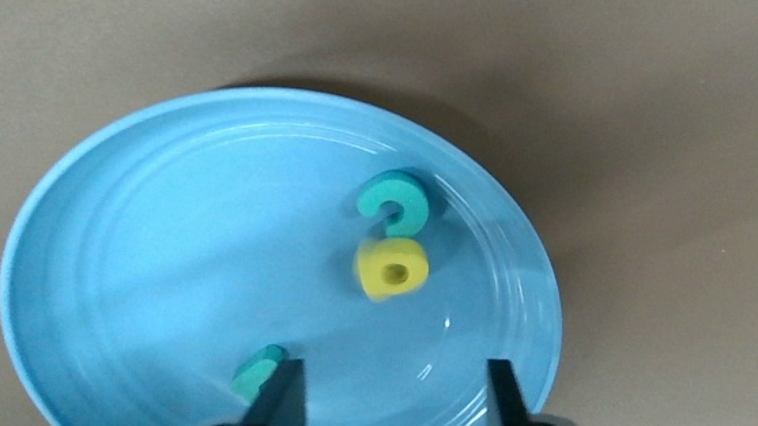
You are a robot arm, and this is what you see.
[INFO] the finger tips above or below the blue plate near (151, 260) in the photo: Below.
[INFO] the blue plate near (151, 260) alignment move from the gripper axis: Left by 9.1 cm, up by 3.2 cm.
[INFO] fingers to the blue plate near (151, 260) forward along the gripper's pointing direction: 3.1 cm.
